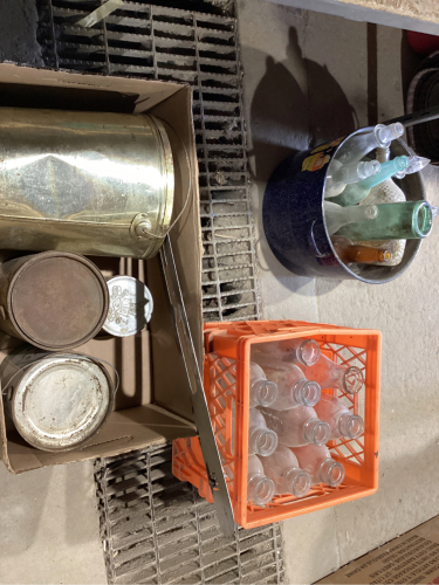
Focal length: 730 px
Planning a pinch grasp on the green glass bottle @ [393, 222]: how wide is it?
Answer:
Around 0.07 m
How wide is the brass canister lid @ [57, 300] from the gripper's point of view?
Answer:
Around 0.16 m
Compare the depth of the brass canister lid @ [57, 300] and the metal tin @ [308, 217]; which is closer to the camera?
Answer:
The brass canister lid
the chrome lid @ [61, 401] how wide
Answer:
Around 0.17 m
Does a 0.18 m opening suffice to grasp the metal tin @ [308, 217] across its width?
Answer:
No
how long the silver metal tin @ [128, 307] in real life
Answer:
Around 0.11 m
